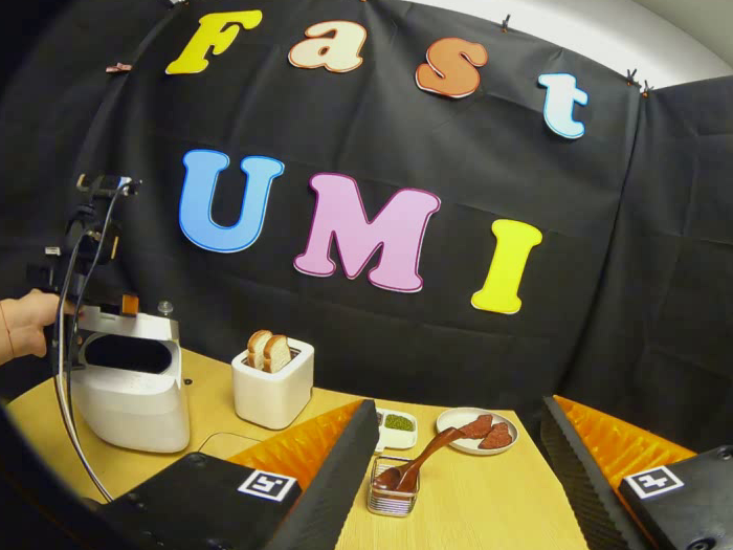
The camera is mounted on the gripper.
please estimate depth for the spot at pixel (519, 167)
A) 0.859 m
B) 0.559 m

A

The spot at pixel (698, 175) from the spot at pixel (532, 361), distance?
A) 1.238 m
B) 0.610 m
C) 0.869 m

C

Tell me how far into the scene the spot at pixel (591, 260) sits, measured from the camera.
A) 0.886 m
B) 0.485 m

A

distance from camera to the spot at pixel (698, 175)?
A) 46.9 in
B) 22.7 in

B

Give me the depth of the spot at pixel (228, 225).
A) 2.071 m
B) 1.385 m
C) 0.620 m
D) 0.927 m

D

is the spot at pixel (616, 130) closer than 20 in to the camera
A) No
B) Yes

A

